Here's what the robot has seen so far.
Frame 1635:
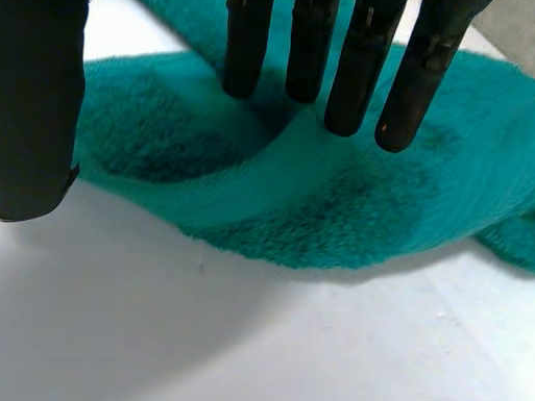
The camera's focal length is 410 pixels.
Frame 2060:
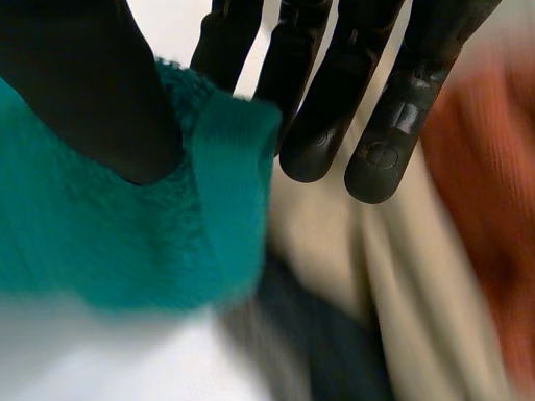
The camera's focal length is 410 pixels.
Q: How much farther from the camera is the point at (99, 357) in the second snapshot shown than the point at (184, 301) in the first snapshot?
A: 5.9 cm.
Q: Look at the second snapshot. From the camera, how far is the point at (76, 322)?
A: 17.8 cm.
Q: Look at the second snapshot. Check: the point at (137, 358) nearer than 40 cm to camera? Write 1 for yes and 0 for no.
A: 1
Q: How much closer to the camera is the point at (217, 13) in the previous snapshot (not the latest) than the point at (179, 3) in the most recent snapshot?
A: 19.8 cm.
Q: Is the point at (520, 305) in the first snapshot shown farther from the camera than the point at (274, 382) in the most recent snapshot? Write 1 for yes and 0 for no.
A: 0
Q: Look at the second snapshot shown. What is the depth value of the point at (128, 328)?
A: 19.8 cm.
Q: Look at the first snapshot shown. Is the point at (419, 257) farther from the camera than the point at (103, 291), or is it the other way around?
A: The point at (419, 257).
